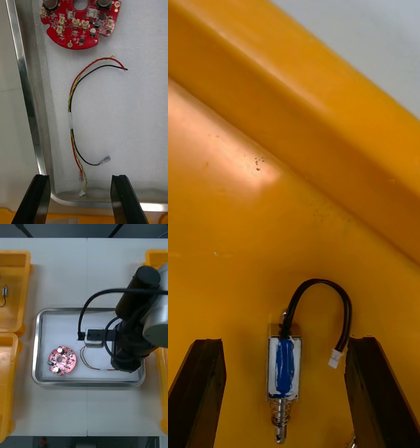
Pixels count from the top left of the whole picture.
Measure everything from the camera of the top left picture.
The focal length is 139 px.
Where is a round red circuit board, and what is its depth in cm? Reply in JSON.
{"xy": [79, 24], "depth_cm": 15.9}
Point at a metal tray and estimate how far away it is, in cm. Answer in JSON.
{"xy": [27, 105], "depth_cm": 17.8}
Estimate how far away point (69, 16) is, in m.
0.161
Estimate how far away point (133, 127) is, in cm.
18.6
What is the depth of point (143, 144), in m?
0.188
